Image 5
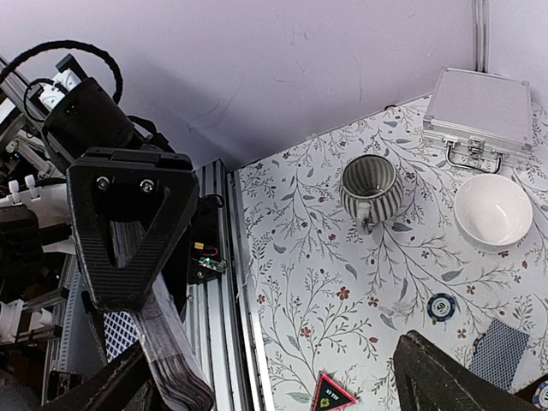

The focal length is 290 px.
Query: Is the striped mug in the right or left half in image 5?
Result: Right.
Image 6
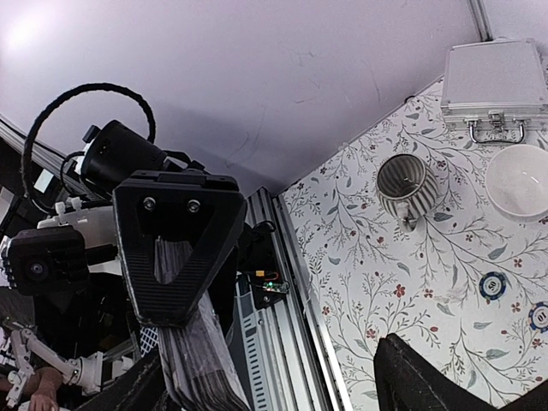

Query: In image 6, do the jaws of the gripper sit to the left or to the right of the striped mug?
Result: Left.
